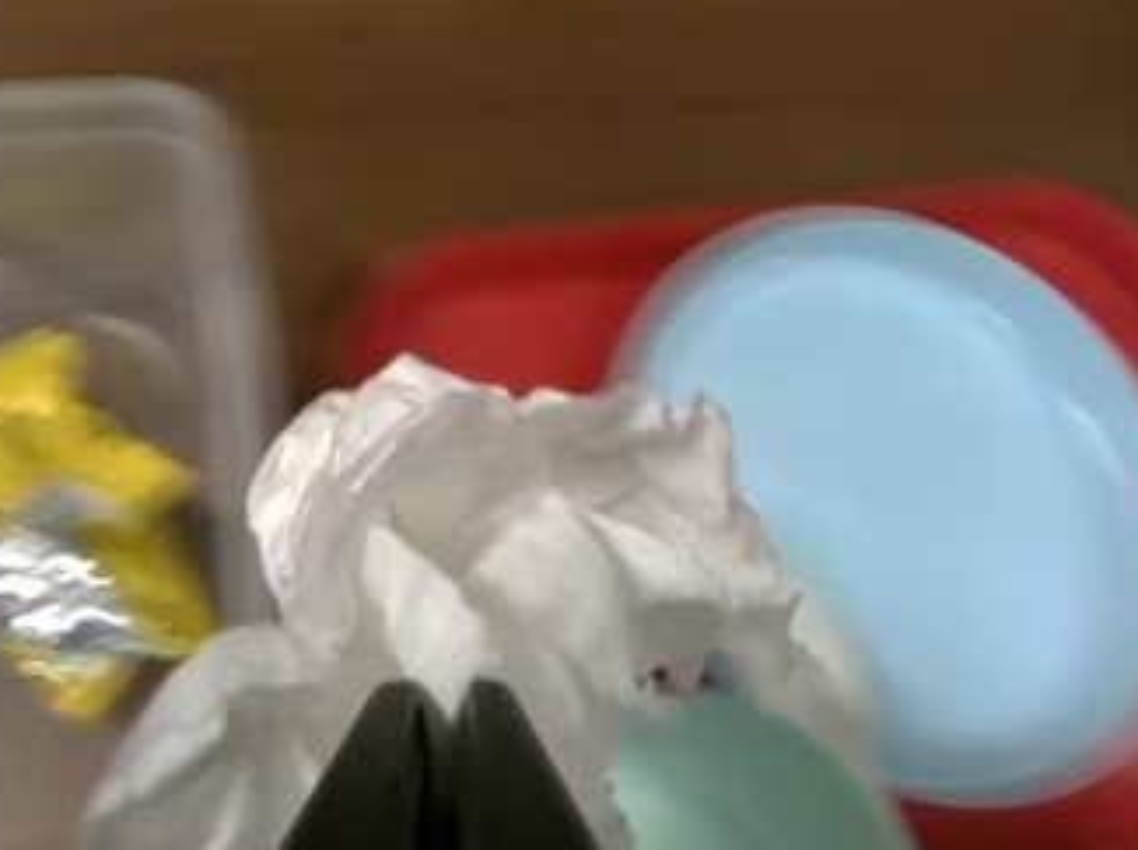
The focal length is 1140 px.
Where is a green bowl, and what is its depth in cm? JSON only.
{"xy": [775, 844], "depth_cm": 30.3}
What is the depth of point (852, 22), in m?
0.453
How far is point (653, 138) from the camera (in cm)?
41.8
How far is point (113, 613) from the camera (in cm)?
30.4
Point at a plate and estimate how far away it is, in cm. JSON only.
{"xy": [961, 466], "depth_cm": 37.4}
